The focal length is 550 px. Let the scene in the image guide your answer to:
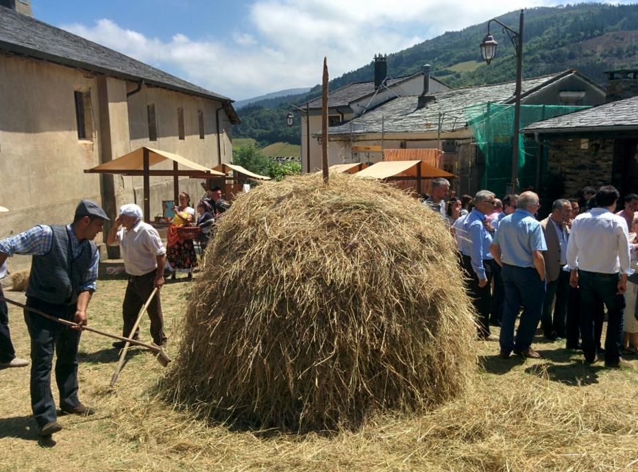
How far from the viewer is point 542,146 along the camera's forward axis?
16.8m

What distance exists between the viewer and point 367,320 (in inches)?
163

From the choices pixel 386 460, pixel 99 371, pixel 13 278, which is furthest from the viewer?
pixel 13 278

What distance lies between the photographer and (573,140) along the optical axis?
15.2m

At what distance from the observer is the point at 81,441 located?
427cm

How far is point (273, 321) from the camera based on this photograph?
164 inches

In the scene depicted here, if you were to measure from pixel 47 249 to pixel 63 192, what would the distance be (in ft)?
32.4

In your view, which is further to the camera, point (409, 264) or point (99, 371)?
point (99, 371)

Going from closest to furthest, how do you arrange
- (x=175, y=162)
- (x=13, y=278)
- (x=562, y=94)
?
(x=13, y=278) < (x=175, y=162) < (x=562, y=94)

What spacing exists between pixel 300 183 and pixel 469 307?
7.17ft

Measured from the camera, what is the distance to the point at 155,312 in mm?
6438

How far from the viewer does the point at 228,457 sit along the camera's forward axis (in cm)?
391

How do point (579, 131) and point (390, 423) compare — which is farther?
point (579, 131)

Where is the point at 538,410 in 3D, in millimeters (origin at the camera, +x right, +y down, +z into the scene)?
(1746, 1387, 4334)

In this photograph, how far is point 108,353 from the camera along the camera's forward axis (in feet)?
21.1

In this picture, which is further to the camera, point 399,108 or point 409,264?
point 399,108

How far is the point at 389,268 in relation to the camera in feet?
14.2

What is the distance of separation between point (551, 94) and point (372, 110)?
10666 mm

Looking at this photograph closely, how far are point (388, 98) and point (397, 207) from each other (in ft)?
99.4

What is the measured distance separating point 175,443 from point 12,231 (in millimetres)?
8911

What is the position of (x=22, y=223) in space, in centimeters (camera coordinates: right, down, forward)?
(-622, -26, 1149)

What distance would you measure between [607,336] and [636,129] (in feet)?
26.9

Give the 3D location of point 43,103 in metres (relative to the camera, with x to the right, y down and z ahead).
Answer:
(-6.29, -3.04, 12.49)
